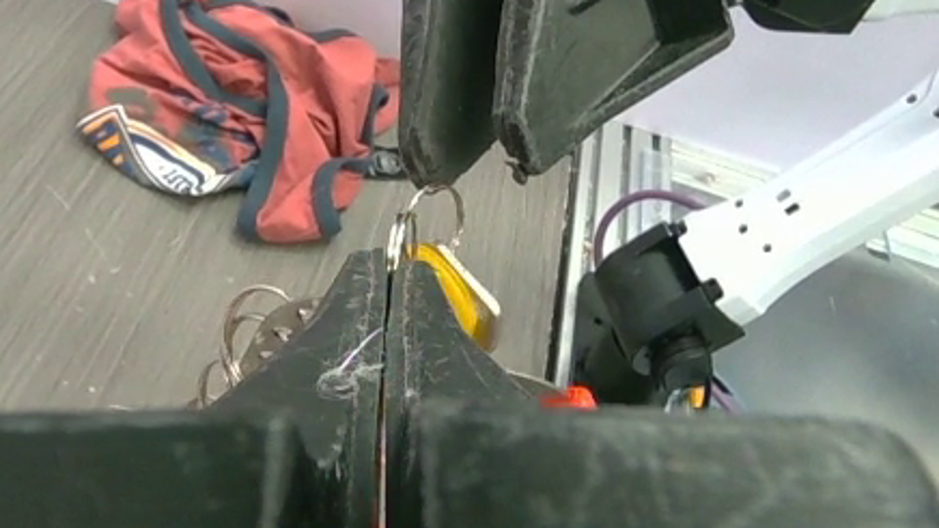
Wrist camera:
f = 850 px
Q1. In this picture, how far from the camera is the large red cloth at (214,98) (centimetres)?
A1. 68.6 cm

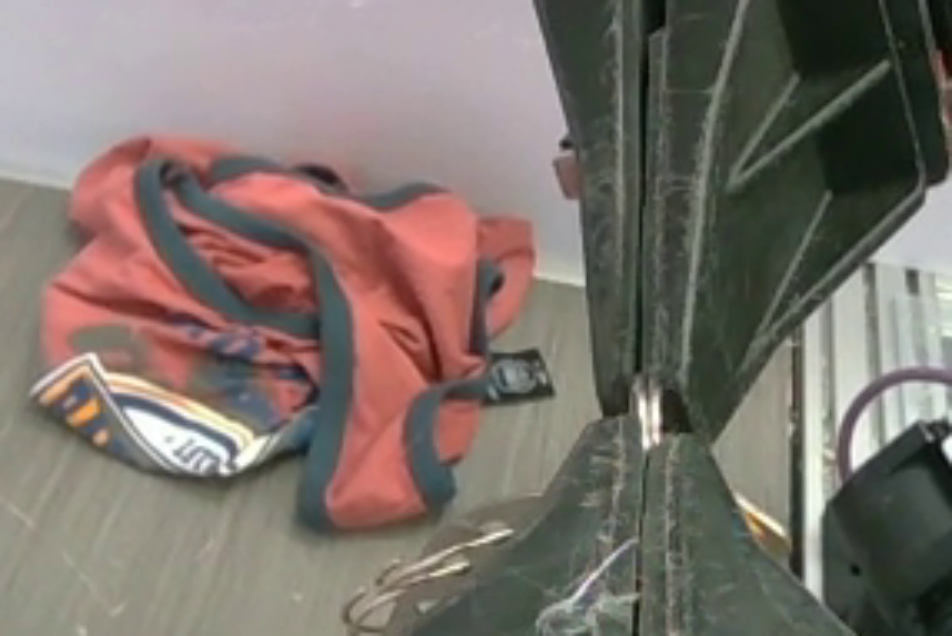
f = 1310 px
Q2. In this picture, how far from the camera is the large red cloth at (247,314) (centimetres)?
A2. 69.8 cm

